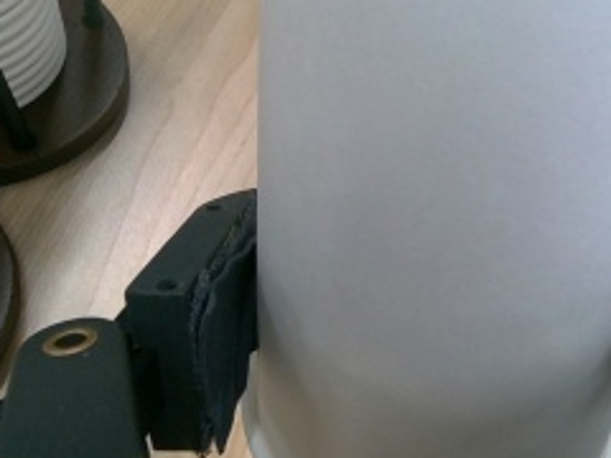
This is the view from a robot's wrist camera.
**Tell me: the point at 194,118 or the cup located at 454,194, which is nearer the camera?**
The cup located at 454,194

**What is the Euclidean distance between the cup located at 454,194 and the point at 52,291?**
6.8 inches

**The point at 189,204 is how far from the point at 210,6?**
4.4 inches

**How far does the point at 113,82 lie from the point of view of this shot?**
9.0 inches

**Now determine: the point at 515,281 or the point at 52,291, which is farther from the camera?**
The point at 52,291

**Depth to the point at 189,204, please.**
8.7 inches

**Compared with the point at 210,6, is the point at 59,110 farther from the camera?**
Nope

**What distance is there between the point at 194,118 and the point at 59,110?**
2.0 inches

